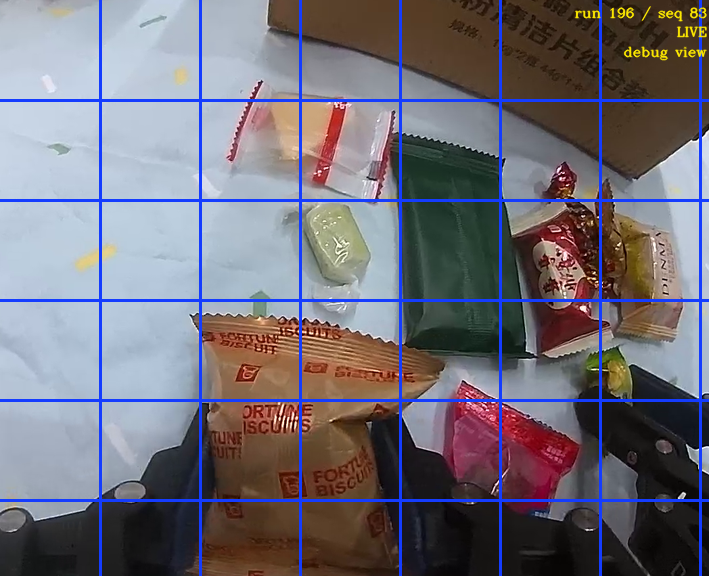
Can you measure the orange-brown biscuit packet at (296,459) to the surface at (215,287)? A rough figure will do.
69 mm
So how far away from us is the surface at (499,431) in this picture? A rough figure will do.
124 mm
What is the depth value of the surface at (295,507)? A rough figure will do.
83 mm
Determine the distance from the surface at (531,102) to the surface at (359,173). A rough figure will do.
109 mm
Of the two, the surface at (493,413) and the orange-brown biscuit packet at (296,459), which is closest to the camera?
the orange-brown biscuit packet at (296,459)
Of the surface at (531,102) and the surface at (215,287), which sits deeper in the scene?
the surface at (531,102)
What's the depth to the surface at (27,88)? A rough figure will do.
138 mm
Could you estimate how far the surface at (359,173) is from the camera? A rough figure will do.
156 mm
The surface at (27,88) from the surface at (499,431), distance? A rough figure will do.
250 mm
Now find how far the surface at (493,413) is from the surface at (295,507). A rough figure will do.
73 mm
